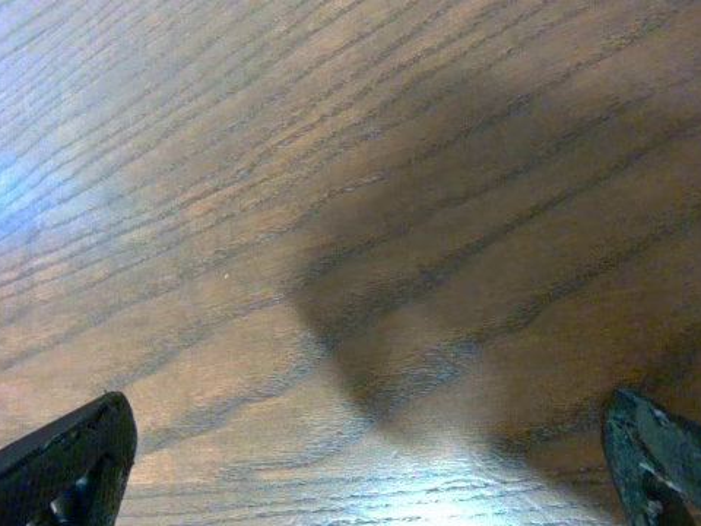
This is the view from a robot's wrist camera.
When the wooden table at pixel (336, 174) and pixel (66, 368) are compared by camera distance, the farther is pixel (66, 368).
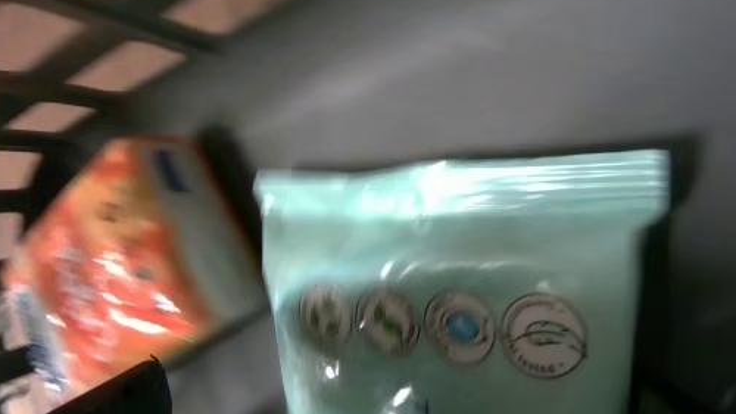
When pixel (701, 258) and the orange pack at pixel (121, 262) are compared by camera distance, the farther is the orange pack at pixel (121, 262).
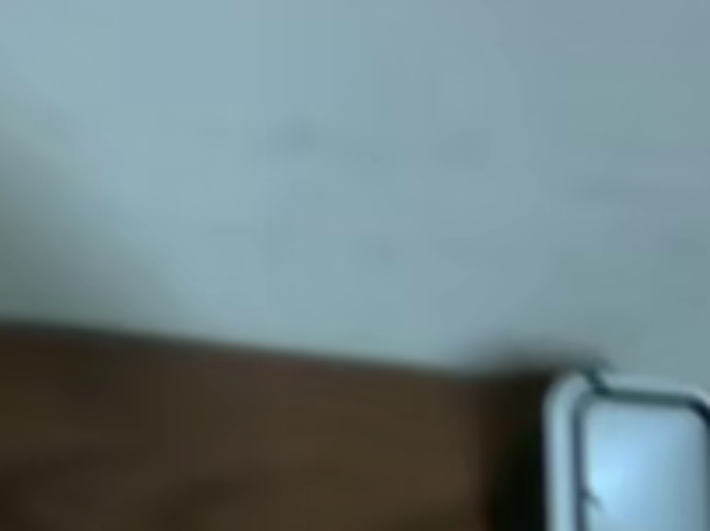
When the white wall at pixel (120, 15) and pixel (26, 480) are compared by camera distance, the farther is pixel (26, 480).
